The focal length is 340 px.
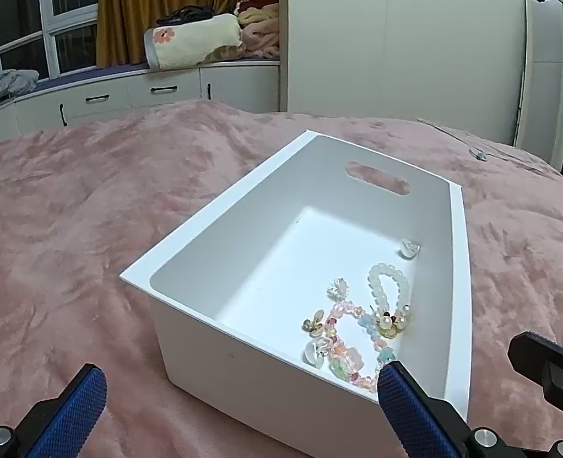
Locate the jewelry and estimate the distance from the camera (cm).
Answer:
(362, 327), 28.3 cm

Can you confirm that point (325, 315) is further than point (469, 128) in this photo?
No

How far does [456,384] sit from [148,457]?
18.0cm

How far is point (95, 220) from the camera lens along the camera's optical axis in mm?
335

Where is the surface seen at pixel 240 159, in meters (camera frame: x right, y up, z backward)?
(-0.063, 0.112, -0.530)

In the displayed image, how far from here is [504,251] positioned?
414mm

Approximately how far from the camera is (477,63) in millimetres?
1245

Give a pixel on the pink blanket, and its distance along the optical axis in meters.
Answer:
[15,278], 0.300 meters

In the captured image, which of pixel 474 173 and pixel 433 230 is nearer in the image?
pixel 433 230

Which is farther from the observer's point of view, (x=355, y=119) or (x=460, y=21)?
(x=460, y=21)

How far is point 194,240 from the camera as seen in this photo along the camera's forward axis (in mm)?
196

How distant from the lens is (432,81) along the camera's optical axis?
128.9 cm

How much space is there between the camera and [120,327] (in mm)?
226

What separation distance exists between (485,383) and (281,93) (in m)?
1.365

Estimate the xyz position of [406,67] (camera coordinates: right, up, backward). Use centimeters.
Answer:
(53.5, 68.5, -124.2)

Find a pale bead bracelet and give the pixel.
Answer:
[390, 283]

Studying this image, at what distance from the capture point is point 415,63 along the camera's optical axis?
123.4 cm

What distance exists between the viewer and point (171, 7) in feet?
5.470

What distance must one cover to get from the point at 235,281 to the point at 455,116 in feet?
4.988

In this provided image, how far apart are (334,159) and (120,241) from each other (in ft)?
0.820
